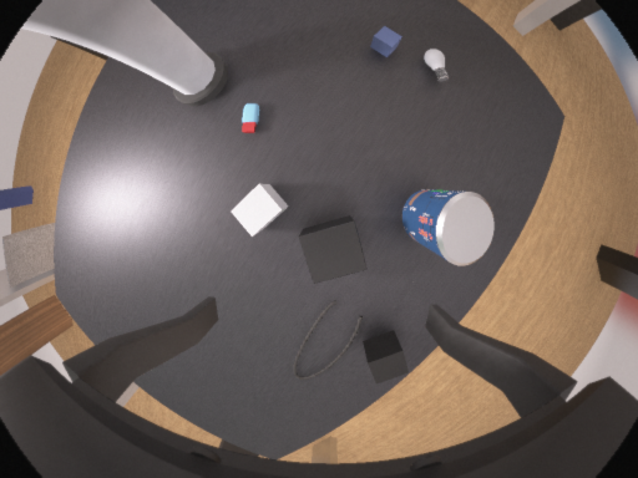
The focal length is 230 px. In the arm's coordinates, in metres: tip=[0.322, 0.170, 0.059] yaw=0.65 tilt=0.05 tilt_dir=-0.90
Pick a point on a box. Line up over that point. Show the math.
Box: pixel (333, 249)
Going straight down, the gripper lands at: (324, 241)
Gap right in the picture: about 0.011 m
Gap up in the picture: about -0.009 m
Picture right, in the arm's axes = (cos(yaw), sin(yaw)) = (cos(0.65), sin(0.65)) = (0.796, 0.605)
Picture up, in the arm's axes = (-sin(yaw), cos(yaw)) = (-0.605, 0.796)
Move = gap right * picture right + gap up * picture up = 0.011 * (0.796, 0.605) + (-0.009) * (-0.605, 0.796) = (0.014, -0.001) m
Goal = tip + move = (0.322, 0.170) + (0.014, -0.001) = (0.336, 0.169) m
Distance to move = sqrt(0.014^2 + (-0.001)^2) = 0.014 m
Lined up before the move (within 0.02 m)? 0.014 < 0.02, so yes
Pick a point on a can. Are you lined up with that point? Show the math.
Can: pixel (450, 223)
Going straight down, the gripper lands at: (324, 241)
Gap right in the picture: about 0.116 m
Gap up in the picture: about 0.034 m
Picture right, in the arm's axes = (cos(yaw), sin(yaw)) = (cos(0.65), sin(0.65)) = (0.796, 0.605)
Picture up, in the arm's axes = (-sin(yaw), cos(yaw)) = (-0.605, 0.796)
Move = gap right * picture right + gap up * picture up = 0.116 * (0.796, 0.605) + 0.034 * (-0.605, 0.796) = (0.072, 0.097) m
Goal = tip + move = (0.322, 0.170) + (0.072, 0.097) = (0.394, 0.267) m
Distance to move = sqrt(0.072^2 + 0.097^2) = 0.121 m
Lined up (within 0.02 m)? 0.121 >= 0.02, so no
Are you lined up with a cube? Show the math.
Cube: pixel (385, 41)
Going straight down, the gripper lands at: (324, 241)
Gap right in the picture: about 0.077 m
Gap up in the picture: about 0.270 m
Picture right, in the arm's axes = (cos(yaw), sin(yaw)) = (cos(0.65), sin(0.65)) = (0.796, 0.605)
Picture up, in the arm's axes = (-sin(yaw), cos(yaw)) = (-0.605, 0.796)
Move = gap right * picture right + gap up * picture up = 0.077 * (0.796, 0.605) + 0.270 * (-0.605, 0.796) = (-0.102, 0.262) m
Goal = tip + move = (0.322, 0.170) + (-0.102, 0.262) = (0.220, 0.432) m
Distance to move = sqrt((-0.102)^2 + 0.262^2) = 0.281 m
Lined up (within 0.02 m)? 0.281 >= 0.02, so no
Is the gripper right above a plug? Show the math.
Plug: pixel (251, 118)
Going straight down, the gripper lands at: (324, 241)
Gap right in the picture: about -0.098 m
Gap up in the picture: about 0.151 m
Picture right, in the arm's axes = (cos(yaw), sin(yaw)) = (cos(0.65), sin(0.65)) = (0.796, 0.605)
Picture up, in the arm's axes = (-sin(yaw), cos(yaw)) = (-0.605, 0.796)
Move = gap right * picture right + gap up * picture up = -0.098 * (0.796, 0.605) + 0.151 * (-0.605, 0.796) = (-0.169, 0.061) m
Goal = tip + move = (0.322, 0.170) + (-0.169, 0.061) = (0.153, 0.231) m
Distance to move = sqrt((-0.169)^2 + 0.061^2) = 0.180 m
Lined up (within 0.02 m)? 0.180 >= 0.02, so no
